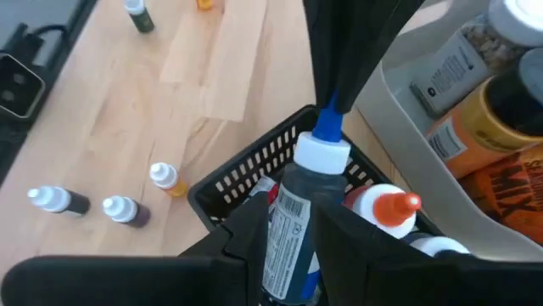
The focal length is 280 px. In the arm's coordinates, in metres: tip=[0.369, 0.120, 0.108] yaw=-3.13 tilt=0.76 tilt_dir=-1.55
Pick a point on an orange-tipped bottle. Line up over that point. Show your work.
Orange-tipped bottle: at (382, 203)
Where the gripper would land: (291, 215)
Offset right in the picture ≈ 0.041 m
Offset up in the picture ≈ 0.003 m
Picture right, in the arm's axes = (cos(yaw), sin(yaw)) = (cos(-3.13), sin(-3.13)) = (-1.000, -0.012)
Picture up, in the arm's axes = (-sin(yaw), cos(yaw)) = (0.012, -1.000)
Move = offset right × picture right + offset up × picture up = 0.041 × (-1.000, -0.012) + 0.003 × (0.012, -1.000) = (-0.041, -0.003) m
Goal = tip + move = (0.369, 0.120) + (-0.041, -0.003) = (0.328, 0.117) m
Distance to move = √((-0.041)² + (-0.003)²) = 0.041 m
Lined up before moving (within 0.02 m)? 0.041 ≥ 0.02, so no
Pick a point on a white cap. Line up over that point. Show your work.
White cap: at (321, 155)
Where the gripper would land: (291, 215)
Offset right in the picture ≈ 0.014 m
Offset up in the picture ≈ 0.025 m
Picture right, in the arm's axes = (cos(yaw), sin(yaw)) = (cos(-3.13), sin(-3.13)) = (-1.000, -0.012)
Picture up, in the arm's axes = (-sin(yaw), cos(yaw)) = (0.012, -1.000)
Move = offset right × picture right + offset up × picture up = 0.014 × (-1.000, -0.012) + 0.025 × (0.012, -1.000) = (-0.014, -0.025) m
Goal = tip + move = (0.369, 0.120) + (-0.014, -0.025) = (0.355, 0.095) m
Distance to move = √((-0.014)² + (-0.025)²) = 0.029 m
Lined up before moving (within 0.02 m)? 0.029 ≥ 0.02, so no
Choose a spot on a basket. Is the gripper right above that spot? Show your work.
Basket: at (217, 195)
Where the gripper would land: (291, 215)
Offset right in the picture ≈ -0.048 m
Offset up in the picture ≈ 0.023 m
Picture right, in the arm's axes = (cos(yaw), sin(yaw)) = (cos(-3.13), sin(-3.13)) = (-1.000, -0.012)
Picture up, in the arm's axes = (-sin(yaw), cos(yaw)) = (0.012, -1.000)
Move = offset right × picture right + offset up × picture up = -0.048 × (-1.000, -0.012) + 0.023 × (0.012, -1.000) = (0.048, -0.022) m
Goal = tip + move = (0.369, 0.120) + (0.048, -0.022) = (0.417, 0.098) m
Distance to move = √(0.048² + (-0.022)²) = 0.053 m
Lined up (within 0.02 m)? 0.053 ≥ 0.02, so no
